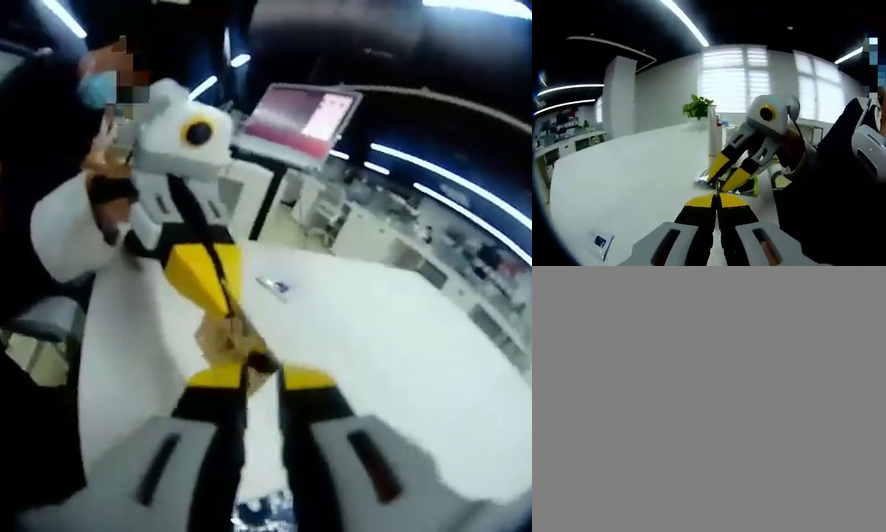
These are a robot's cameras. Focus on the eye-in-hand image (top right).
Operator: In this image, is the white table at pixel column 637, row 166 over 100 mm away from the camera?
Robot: yes
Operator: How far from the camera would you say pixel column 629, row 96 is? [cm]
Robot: It's roughly 217.5 cm from the lens.
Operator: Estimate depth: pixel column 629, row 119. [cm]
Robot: 229.0 cm, roughly.
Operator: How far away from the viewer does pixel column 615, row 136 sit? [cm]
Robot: Maybe 194.1 cm.
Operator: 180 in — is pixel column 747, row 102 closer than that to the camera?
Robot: yes
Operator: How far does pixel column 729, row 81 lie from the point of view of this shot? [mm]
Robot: Depth: 2383 mm.
